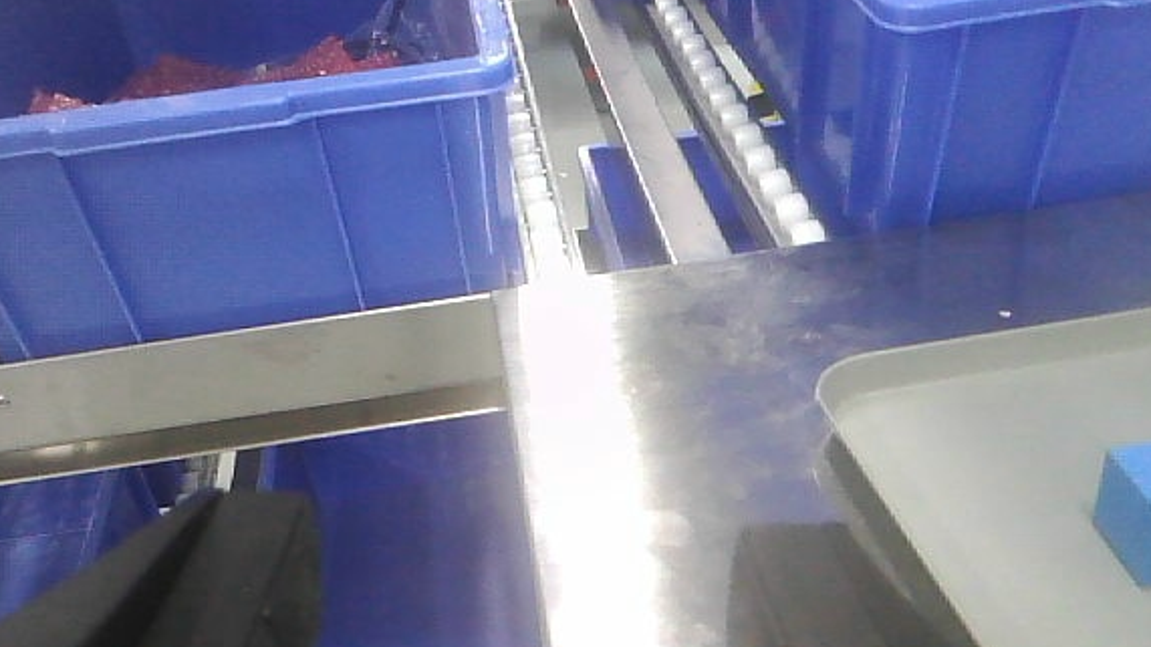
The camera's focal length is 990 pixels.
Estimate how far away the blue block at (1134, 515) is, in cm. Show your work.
Actual size ~ 4.7 cm
Edges: (1134, 446), (1134, 579)
Size in the image = 579 - 446 = 133 px
Distance from the camera = focal length * actual size / size in the image = 990 * 4.7 / 133 = 35.0 cm
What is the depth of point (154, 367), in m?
0.614
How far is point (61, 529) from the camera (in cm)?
122.4
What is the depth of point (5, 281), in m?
0.571
